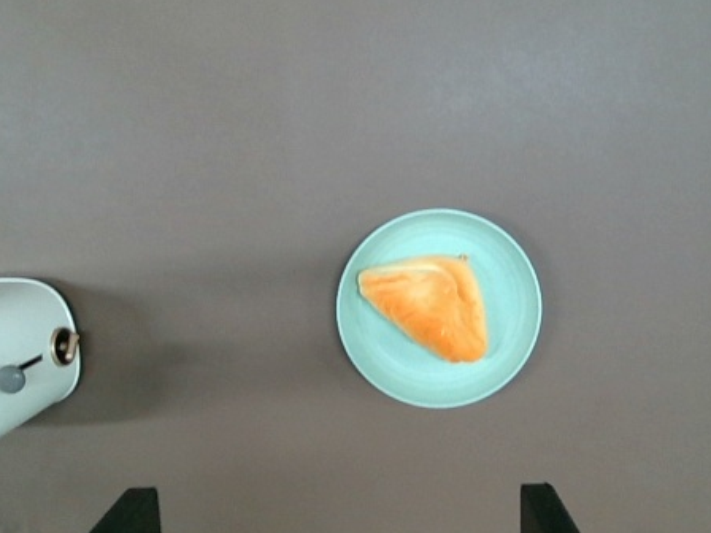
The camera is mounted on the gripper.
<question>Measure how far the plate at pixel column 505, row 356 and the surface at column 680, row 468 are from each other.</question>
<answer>About 22.6 cm</answer>
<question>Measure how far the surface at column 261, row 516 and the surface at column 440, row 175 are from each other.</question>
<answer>About 41.7 cm</answer>
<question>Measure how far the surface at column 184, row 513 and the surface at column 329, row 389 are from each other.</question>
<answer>About 22.1 cm</answer>
